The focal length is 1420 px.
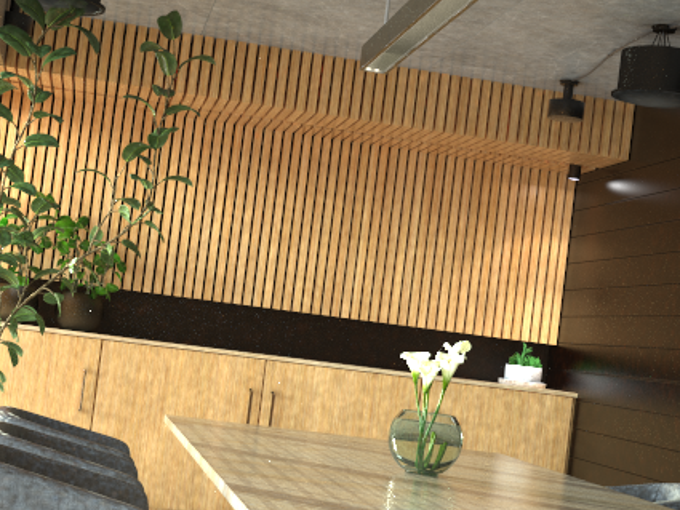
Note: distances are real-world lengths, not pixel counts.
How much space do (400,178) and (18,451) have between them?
283 inches

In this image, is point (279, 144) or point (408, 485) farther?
point (279, 144)

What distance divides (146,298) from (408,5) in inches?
211

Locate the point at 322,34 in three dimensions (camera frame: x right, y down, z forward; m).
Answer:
(-0.12, -1.50, 9.70)

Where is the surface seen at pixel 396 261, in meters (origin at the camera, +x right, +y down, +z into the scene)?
(0.45, 0.05, 11.57)

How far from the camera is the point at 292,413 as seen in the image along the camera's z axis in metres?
10.7

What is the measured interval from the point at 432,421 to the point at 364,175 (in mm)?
6188

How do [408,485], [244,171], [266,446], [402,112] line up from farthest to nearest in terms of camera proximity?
[244,171], [402,112], [266,446], [408,485]

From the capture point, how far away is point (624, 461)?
1002 centimetres

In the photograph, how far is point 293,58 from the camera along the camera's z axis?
33.8 ft

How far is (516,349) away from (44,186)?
13.5 feet

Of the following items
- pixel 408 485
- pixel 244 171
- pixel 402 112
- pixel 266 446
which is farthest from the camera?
pixel 244 171

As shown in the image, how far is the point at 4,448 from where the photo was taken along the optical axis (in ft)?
15.3

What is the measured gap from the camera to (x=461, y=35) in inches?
364

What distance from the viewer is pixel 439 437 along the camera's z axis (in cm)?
546

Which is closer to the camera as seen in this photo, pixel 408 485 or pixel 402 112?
pixel 408 485

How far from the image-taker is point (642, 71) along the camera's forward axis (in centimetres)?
821

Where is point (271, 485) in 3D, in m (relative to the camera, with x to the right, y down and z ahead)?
(-0.21, 0.72, 4.39)

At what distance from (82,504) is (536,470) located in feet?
9.87

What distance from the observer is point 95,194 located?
1113 centimetres

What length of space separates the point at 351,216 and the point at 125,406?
2.43m

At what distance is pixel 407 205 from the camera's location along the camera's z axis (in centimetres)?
1158
